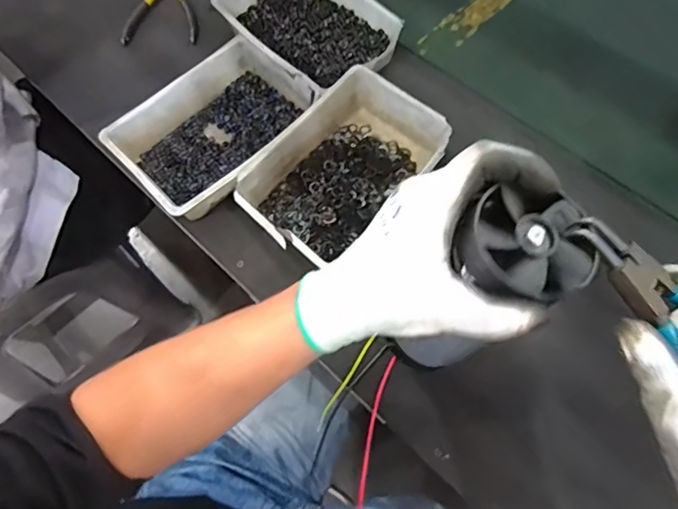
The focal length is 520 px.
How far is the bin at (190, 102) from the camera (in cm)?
57.2
